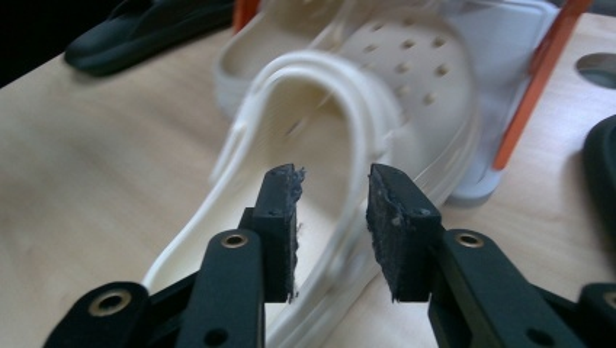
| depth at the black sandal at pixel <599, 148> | 19 centimeters |
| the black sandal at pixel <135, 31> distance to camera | 34 centimeters |
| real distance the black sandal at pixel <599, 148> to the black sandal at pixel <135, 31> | 42 centimeters |
